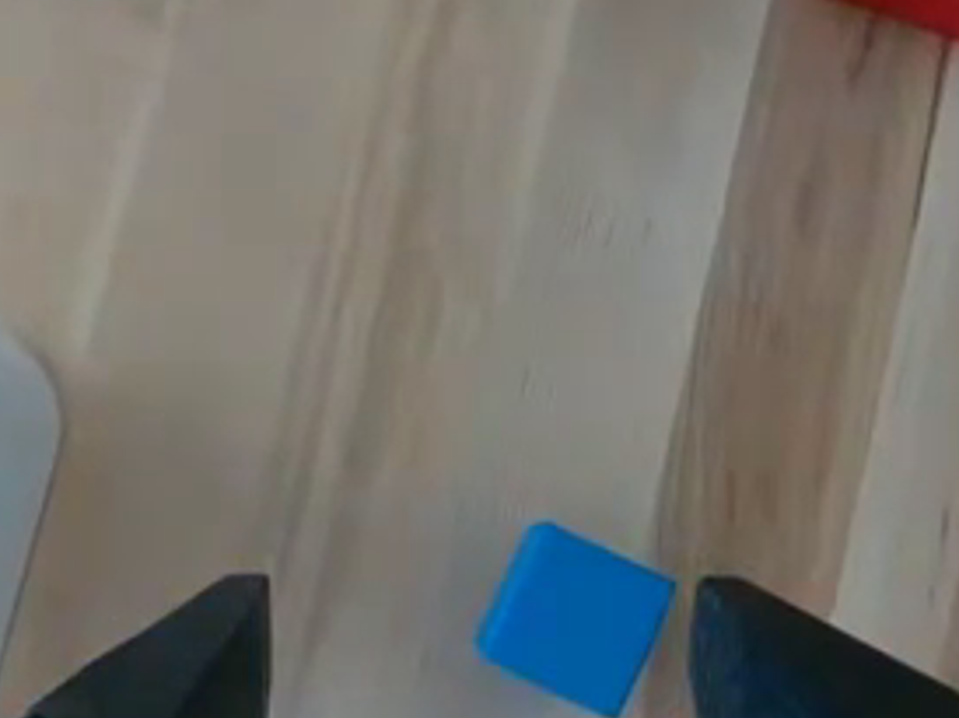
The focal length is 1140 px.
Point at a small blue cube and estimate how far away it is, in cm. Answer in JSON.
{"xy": [579, 607], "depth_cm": 22.6}
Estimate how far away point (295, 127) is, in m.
0.268
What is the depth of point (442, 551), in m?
0.258
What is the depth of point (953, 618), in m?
0.253
